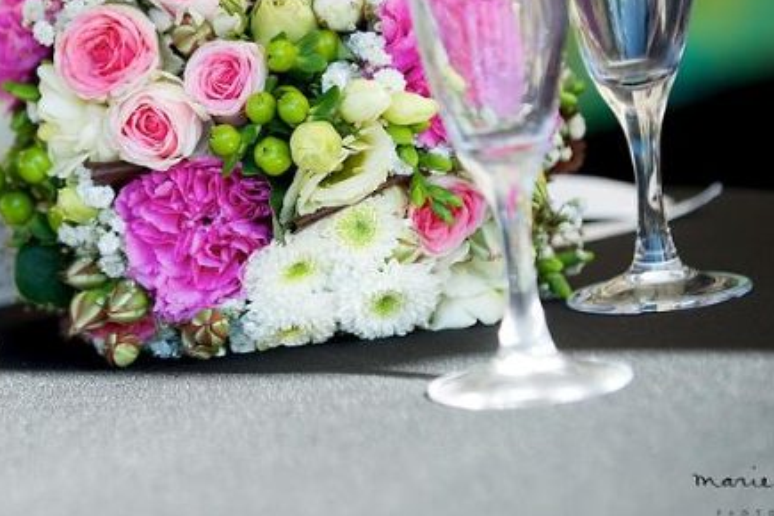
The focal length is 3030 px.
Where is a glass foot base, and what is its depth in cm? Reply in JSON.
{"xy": [529, 383], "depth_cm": 92.2}
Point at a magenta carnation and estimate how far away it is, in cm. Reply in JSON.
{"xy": [461, 34], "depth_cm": 89.7}
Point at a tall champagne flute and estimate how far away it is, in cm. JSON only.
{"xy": [490, 24], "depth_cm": 89.2}
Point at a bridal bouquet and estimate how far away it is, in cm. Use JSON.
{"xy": [237, 120], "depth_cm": 103.2}
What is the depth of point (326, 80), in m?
1.027
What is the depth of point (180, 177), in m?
1.032
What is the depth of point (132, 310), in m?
1.035
